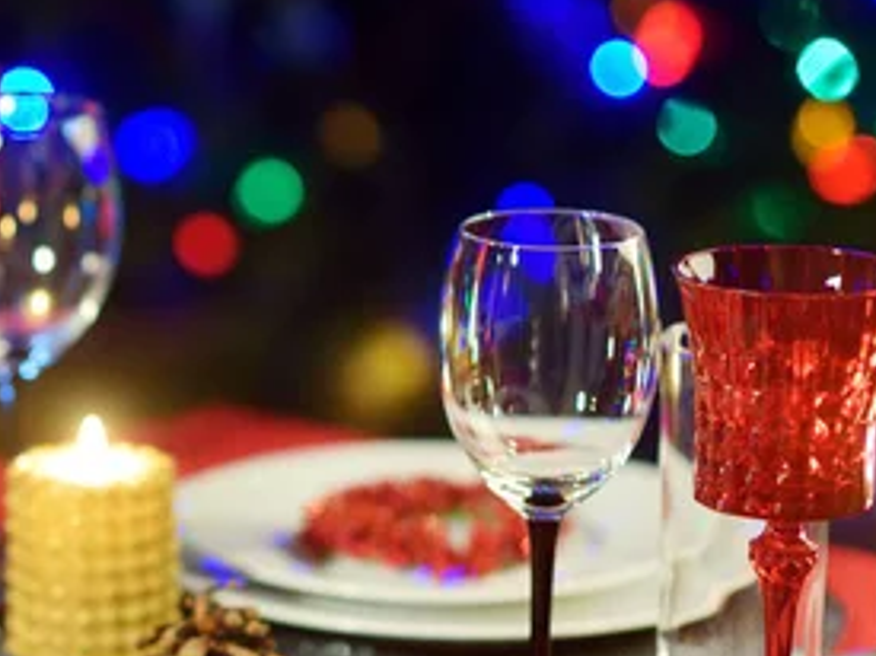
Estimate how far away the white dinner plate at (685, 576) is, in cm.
164.9
